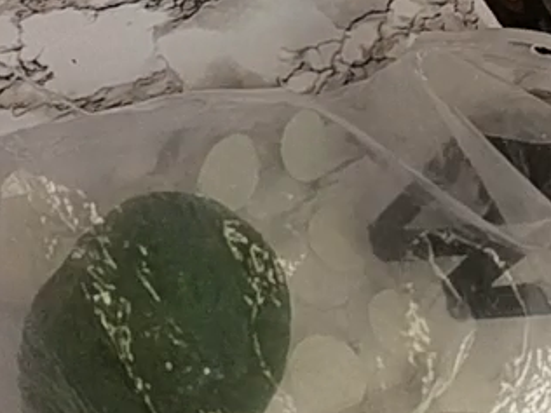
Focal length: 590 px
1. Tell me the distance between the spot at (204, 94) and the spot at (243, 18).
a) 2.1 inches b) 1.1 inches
a) 2.1 inches
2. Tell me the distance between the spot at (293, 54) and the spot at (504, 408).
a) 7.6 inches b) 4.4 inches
a) 7.6 inches
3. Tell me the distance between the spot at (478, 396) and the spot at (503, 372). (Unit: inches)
0.3 inches.
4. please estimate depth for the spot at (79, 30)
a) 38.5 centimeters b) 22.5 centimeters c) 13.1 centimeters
b) 22.5 centimeters
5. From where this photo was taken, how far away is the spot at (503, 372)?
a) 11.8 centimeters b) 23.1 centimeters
a) 11.8 centimeters
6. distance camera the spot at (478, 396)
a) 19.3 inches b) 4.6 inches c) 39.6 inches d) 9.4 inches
b) 4.6 inches
